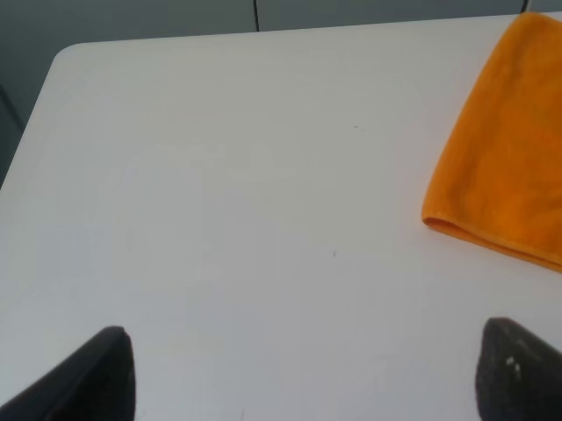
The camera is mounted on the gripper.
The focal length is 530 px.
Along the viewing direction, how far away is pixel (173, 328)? 41.1 cm or so.
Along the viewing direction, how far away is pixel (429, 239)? 45.6 cm or so.
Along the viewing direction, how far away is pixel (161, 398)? 37.7 cm or so.
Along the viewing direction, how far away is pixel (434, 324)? 40.6 cm or so.
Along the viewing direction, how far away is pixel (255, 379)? 38.3 cm or so.
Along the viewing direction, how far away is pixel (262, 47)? 64.4 cm or so.
